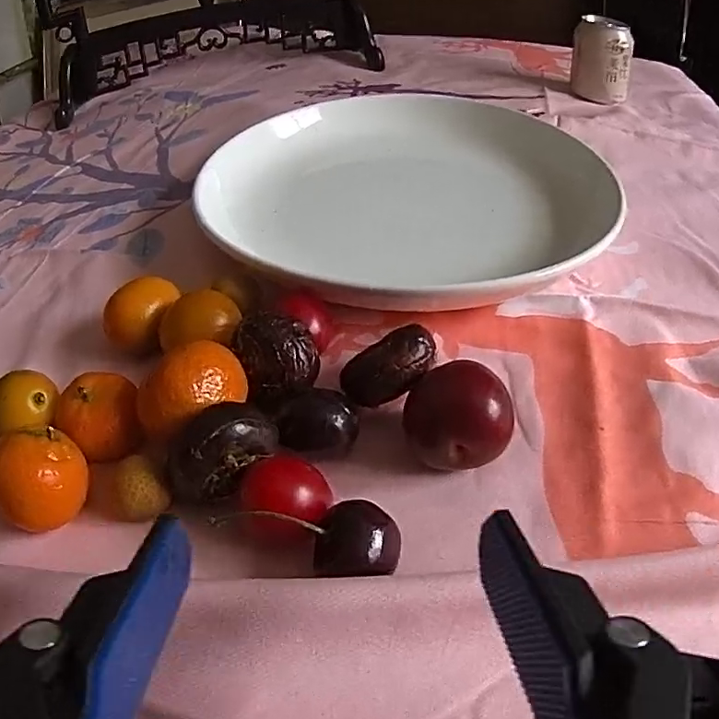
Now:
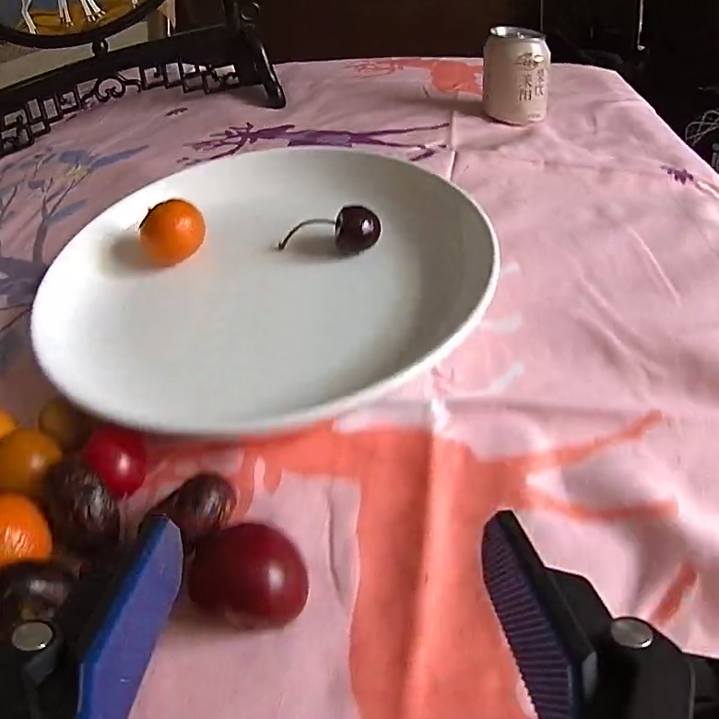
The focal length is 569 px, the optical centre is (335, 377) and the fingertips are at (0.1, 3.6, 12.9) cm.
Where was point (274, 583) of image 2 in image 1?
[493, 412]
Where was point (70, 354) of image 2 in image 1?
[248, 230]
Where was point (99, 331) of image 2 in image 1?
[274, 213]
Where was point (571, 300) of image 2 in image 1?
[674, 236]
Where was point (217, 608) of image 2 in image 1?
[435, 438]
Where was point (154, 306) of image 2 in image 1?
[322, 199]
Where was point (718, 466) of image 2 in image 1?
out of view
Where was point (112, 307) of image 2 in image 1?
[285, 196]
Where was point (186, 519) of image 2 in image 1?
[399, 361]
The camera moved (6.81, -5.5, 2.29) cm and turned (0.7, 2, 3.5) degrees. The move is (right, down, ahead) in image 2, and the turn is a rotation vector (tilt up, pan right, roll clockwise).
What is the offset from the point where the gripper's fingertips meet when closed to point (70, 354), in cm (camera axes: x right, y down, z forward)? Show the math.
Same point in image 1: (248, 230)
Lens distortion: too large to triangulate
Depth ≈ 26.7 cm
Right of the camera ≈ -13.5 cm
Down from the camera ≈ -1.2 cm
Offset = (right, down, depth) - fingertips = (-13.5, -1.2, 26.7) - (0.1, 3.6, 12.9) = (-13.6, -4.8, 13.8) cm
Between the fingers? no
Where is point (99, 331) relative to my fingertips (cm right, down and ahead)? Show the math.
Same point in image 1: (274, 213)
Lens distortion: too large to triangulate
Depth ≈ 29.6 cm
Right of the camera ≈ -13.1 cm
Down from the camera ≈ -2.6 cm
Offset = (right, down, depth) - fingertips = (-13.1, -2.6, 29.6) - (0.1, 3.6, 12.9) = (-13.2, -6.2, 16.7) cm
Between the fingers? no
